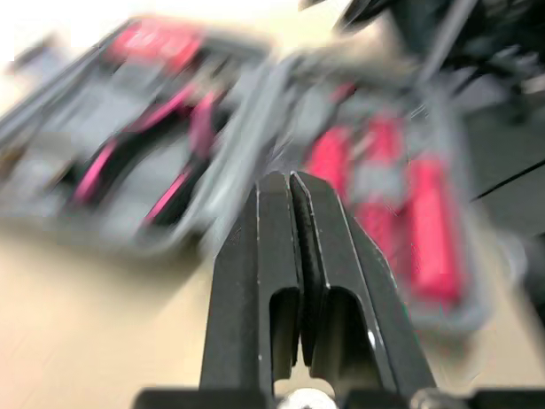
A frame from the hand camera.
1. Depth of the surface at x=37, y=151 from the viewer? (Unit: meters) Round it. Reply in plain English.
Roughly 0.20 m.
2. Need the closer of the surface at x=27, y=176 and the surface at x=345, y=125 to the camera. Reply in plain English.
The surface at x=27, y=176, it seems.
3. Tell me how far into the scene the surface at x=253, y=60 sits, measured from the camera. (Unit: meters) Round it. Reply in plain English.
Maybe 0.27 m.
